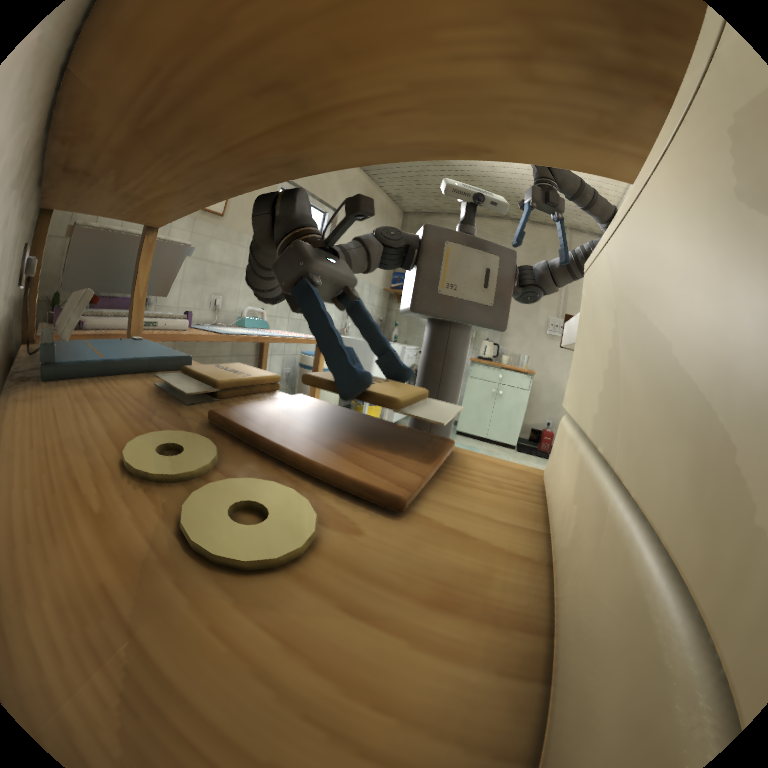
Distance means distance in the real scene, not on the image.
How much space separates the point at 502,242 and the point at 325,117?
3.56m

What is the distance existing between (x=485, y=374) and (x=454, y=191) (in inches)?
95.70

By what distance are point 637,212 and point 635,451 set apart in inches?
4.06

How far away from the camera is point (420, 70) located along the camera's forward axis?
0.461ft

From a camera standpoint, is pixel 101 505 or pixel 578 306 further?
pixel 578 306

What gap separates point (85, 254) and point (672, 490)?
1452 millimetres

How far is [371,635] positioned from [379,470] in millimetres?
121

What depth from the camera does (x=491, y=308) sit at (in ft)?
2.75

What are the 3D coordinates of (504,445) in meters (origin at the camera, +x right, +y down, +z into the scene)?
(1.293, 0.660, 3.010)

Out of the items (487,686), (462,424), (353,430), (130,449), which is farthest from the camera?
(462,424)

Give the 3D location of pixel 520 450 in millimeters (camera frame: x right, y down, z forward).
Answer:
(1453, 708, 2927)

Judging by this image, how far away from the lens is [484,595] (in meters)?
0.11

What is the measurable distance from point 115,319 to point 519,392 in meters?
3.16

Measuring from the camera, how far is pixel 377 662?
7.1 cm

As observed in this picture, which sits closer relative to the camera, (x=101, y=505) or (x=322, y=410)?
(x=101, y=505)

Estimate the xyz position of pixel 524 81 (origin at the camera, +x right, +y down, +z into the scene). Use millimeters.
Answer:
(105, -227, 125)

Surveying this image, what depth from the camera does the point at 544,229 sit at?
2.89 metres

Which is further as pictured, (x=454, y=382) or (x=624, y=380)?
(x=454, y=382)

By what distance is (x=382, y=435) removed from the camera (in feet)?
0.89

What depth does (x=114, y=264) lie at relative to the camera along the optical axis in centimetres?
80.7

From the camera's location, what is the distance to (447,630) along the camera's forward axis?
0.09 metres

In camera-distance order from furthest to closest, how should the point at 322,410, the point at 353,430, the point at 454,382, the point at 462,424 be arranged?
1. the point at 462,424
2. the point at 454,382
3. the point at 322,410
4. the point at 353,430

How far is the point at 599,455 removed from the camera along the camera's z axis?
118mm
